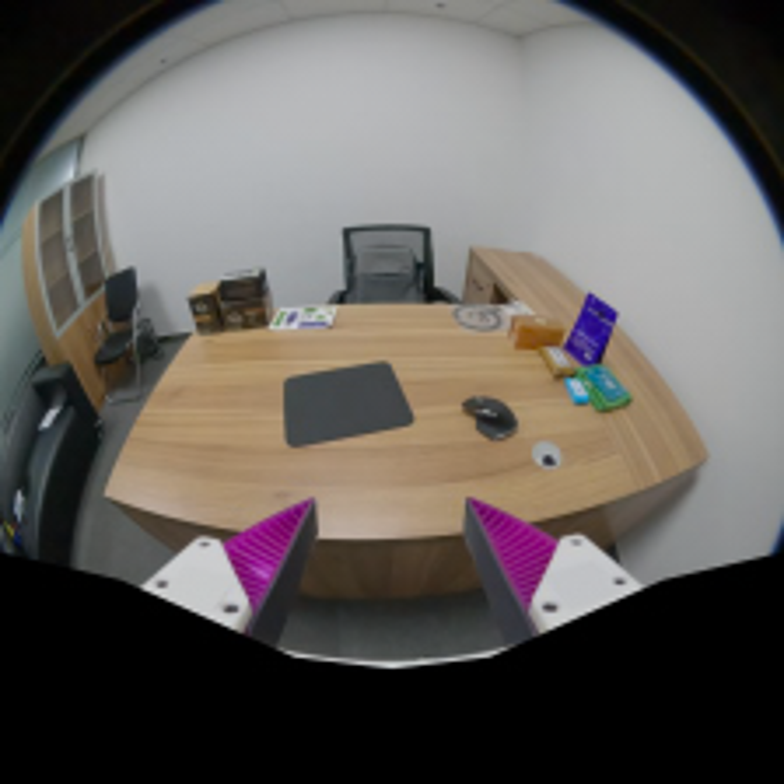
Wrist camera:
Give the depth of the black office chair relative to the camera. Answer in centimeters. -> 127.8 cm.
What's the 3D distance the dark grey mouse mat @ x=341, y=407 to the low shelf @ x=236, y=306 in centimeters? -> Around 49.2 cm.
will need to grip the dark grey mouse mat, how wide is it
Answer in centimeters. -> I'd say 25.6 cm.
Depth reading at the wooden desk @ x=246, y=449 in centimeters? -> 54.3 cm.
